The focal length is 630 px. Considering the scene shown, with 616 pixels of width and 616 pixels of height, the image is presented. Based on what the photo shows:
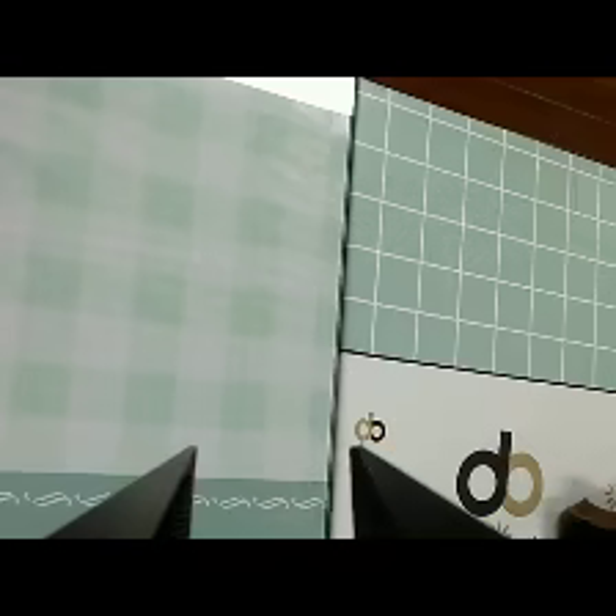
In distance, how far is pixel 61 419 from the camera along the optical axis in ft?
1.557

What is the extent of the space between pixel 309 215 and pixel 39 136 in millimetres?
240

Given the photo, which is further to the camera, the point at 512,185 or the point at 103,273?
the point at 512,185

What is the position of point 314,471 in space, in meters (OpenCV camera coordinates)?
(0.042, 0.116, 0.563)

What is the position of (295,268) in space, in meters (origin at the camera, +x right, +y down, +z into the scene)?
(0.026, -0.068, 0.574)

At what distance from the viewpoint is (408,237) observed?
2.085 ft

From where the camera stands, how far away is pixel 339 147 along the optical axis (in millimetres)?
610

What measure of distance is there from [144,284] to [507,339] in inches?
15.71

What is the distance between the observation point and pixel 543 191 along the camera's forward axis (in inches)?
28.61

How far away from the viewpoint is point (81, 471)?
477mm

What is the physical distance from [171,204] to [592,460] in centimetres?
54.7

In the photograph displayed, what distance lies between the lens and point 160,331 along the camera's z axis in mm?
515

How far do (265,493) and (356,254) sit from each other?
24.0cm

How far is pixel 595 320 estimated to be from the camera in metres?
0.743

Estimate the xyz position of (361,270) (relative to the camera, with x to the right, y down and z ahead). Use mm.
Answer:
(91, -69, 607)

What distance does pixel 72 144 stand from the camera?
1.633ft

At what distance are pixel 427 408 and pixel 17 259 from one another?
39.9 centimetres

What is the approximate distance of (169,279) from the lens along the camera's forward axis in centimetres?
52.2

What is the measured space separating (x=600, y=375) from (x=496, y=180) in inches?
10.26

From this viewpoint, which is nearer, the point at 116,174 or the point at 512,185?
the point at 116,174

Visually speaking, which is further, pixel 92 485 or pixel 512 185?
pixel 512 185
